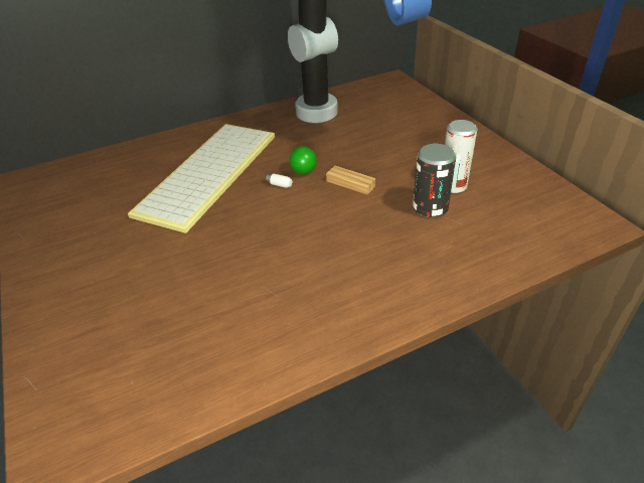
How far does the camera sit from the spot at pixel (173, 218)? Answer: From the viewpoint of this photo, the spot at pixel (173, 218) is 0.954 m away.
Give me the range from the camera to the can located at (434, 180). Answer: From where the picture was taken, the can located at (434, 180) is about 0.890 m away.
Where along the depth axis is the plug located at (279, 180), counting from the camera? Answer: Relative to the camera, the plug located at (279, 180) sits at a depth of 1.028 m.
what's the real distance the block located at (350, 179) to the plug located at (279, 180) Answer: Measured in 3D, the distance from the block located at (350, 179) to the plug located at (279, 180) is 0.142 m.
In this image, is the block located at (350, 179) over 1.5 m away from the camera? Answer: nope
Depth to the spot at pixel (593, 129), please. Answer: The spot at pixel (593, 129) is at a depth of 1.003 m.
